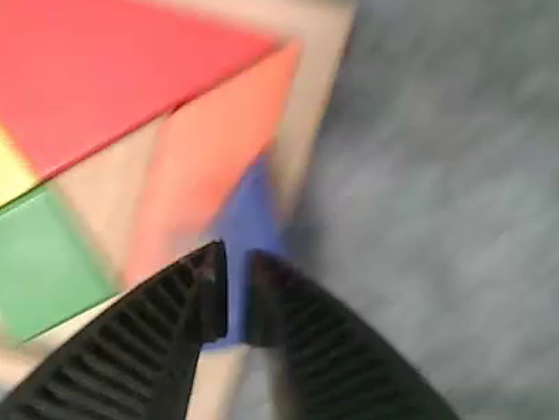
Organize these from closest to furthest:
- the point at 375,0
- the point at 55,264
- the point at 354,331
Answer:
the point at 354,331
the point at 375,0
the point at 55,264

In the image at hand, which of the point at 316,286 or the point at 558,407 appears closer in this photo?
the point at 316,286

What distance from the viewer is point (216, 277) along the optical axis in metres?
0.115

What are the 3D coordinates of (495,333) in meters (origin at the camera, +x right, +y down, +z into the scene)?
(0.059, 0.033, 0.176)

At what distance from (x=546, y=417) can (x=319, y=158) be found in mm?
101

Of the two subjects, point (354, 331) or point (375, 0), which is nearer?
point (354, 331)

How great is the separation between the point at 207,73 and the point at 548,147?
0.086 m

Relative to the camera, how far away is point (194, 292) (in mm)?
111

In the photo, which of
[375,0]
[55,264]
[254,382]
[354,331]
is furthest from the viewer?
[254,382]

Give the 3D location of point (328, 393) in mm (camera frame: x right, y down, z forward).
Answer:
(7, 26, 91)

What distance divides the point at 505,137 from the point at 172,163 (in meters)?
0.082

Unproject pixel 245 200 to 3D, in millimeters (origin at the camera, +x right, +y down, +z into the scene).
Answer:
(-8, -2, 142)

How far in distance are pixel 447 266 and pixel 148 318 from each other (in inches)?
3.63

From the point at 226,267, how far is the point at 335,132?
0.167 ft

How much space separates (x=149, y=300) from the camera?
0.356 ft

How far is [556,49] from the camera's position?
5.71 inches

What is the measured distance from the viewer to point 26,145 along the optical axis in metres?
0.149

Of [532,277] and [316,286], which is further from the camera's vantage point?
[532,277]

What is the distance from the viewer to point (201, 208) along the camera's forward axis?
154 mm

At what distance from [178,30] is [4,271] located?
0.262 feet

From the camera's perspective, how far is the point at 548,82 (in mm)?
148

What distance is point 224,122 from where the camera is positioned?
0.476ft

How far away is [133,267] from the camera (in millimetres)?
161
